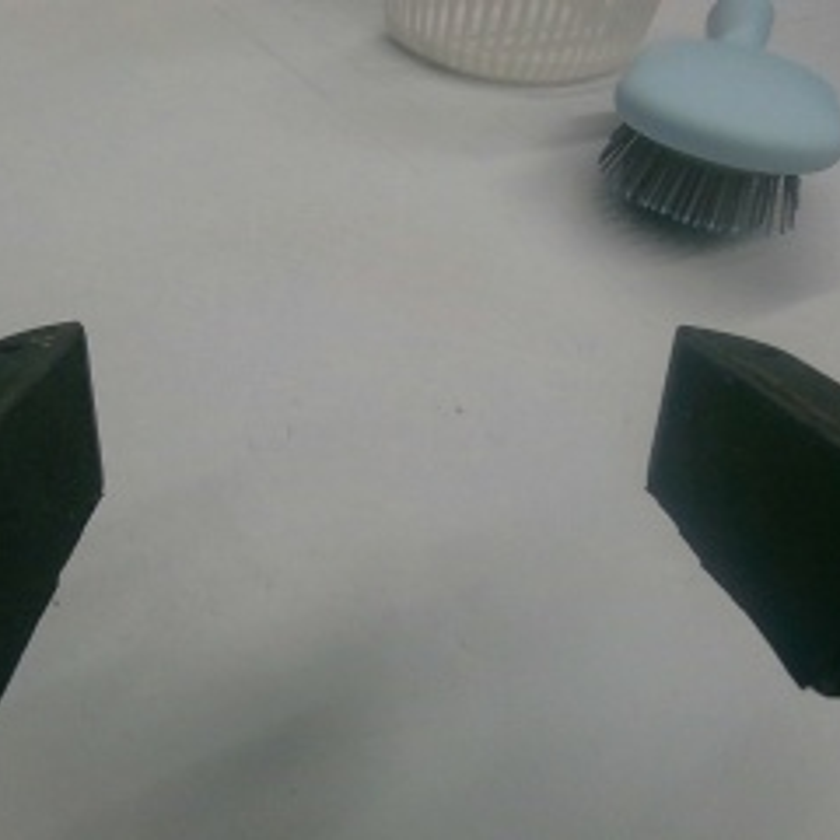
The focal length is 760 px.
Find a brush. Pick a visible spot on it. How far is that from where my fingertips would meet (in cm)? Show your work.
Where the fingertips would meet: pixel (374, 387), depth ≈ 10.8 cm
Brush: pixel (733, 117), depth ≈ 21.9 cm
Ahead = object depth − fingertip depth = 21.9 − 10.8 = 11.1 cm
Right of the fingertips ≈ 10.9 cm
Down from the fingertips ≈ -8.4 cm
Distance = √(ahead² + right² + down²) = √(11.1² + 10.9² + (-8.4)²) = 17.7 cm
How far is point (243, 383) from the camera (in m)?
0.185
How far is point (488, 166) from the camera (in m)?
0.277
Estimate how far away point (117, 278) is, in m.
0.209
